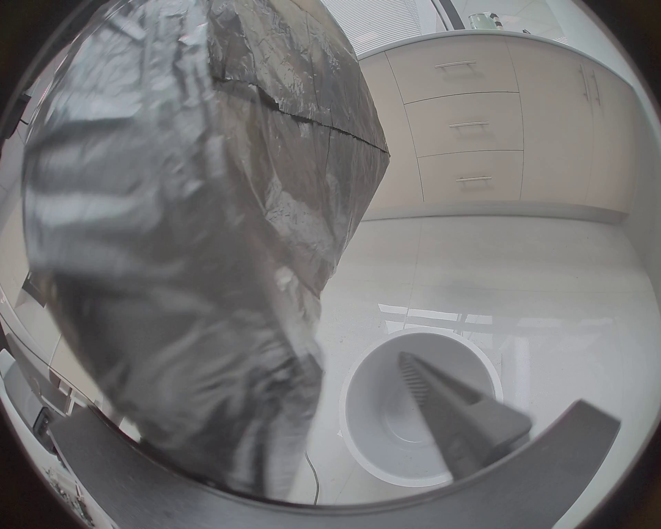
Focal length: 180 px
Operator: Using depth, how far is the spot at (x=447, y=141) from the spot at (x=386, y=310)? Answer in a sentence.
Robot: The spot at (x=447, y=141) and the spot at (x=386, y=310) are 68.5 centimetres apart.
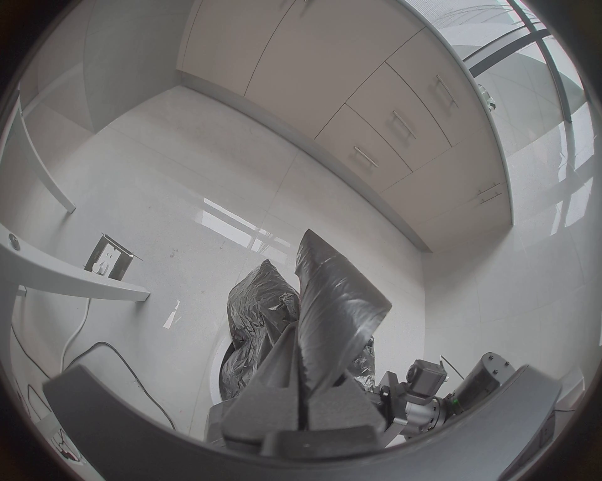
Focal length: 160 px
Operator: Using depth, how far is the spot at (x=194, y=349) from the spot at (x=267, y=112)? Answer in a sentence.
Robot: The spot at (x=194, y=349) and the spot at (x=267, y=112) are 92.0 centimetres apart.
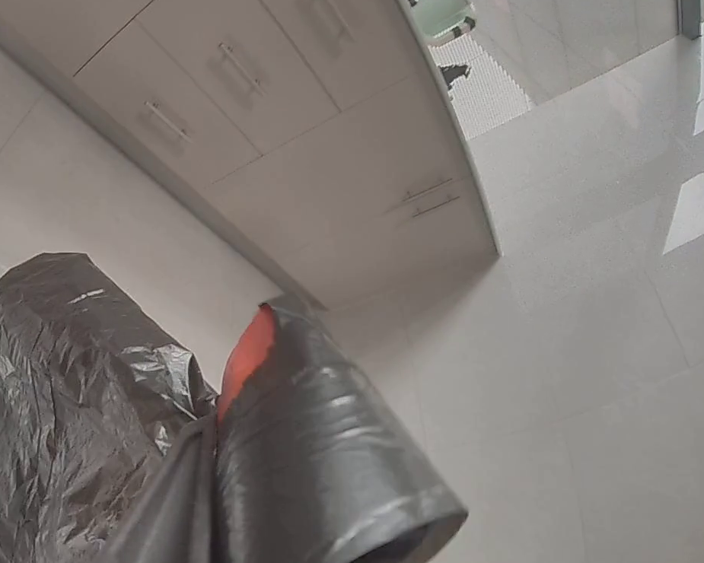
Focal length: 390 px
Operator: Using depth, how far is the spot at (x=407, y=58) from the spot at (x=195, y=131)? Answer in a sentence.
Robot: The spot at (x=407, y=58) and the spot at (x=195, y=131) are 50.9 centimetres apart.
